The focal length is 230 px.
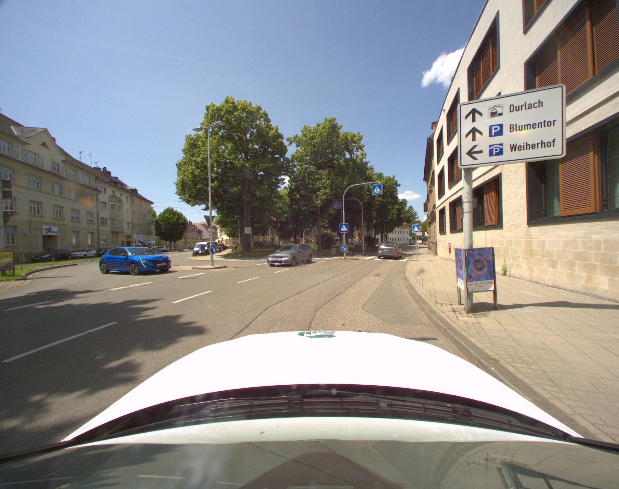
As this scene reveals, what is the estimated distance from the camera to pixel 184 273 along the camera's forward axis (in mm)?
11729

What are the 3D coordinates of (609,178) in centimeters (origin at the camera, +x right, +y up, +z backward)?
(679, 145, -531)

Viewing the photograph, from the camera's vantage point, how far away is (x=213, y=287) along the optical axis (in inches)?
311

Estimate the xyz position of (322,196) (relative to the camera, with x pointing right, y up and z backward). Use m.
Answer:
(0.93, 4.88, -24.40)

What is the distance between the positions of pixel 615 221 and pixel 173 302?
10.0 meters

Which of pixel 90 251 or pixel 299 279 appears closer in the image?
pixel 299 279

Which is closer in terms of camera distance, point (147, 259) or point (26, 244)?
point (147, 259)

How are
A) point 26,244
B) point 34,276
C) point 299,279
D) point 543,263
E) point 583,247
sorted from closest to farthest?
point 583,247, point 543,263, point 299,279, point 34,276, point 26,244

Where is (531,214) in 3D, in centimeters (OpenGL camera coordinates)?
(683, 89, -728)

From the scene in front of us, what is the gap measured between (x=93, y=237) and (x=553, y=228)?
5918 cm

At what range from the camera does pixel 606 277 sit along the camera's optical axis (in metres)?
4.96

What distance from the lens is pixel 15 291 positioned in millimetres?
7667

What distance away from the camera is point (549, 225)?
6.50 m

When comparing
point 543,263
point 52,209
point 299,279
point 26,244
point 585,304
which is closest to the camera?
point 585,304

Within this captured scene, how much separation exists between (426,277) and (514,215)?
3.61 meters

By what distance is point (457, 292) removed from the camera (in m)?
5.17

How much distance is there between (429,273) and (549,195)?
4.58m

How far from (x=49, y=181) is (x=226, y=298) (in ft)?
149

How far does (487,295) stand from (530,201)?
153 inches

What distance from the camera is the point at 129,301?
603 cm

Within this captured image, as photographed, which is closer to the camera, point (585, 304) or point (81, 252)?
point (585, 304)

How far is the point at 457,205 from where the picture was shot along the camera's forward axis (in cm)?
1482

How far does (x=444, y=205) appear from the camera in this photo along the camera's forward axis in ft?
58.9
